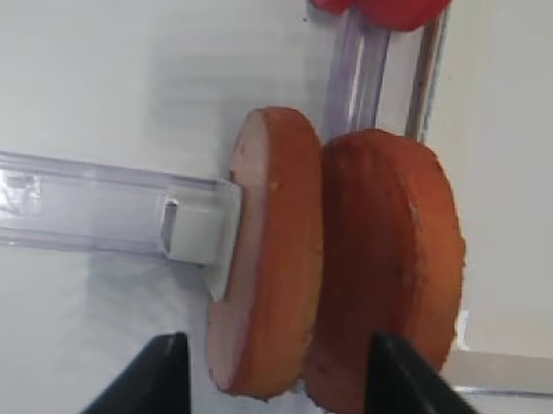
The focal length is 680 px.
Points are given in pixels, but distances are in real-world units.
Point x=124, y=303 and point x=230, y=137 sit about 3.0 inches from each other.
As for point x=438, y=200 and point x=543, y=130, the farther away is point x=543, y=130.
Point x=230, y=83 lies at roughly 10.4 inches from the camera.
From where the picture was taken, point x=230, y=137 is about 10.5 inches away.
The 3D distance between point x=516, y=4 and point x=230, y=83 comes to 4.9 inches.
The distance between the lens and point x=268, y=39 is 10.4 inches.
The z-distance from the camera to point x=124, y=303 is 10.5 inches.
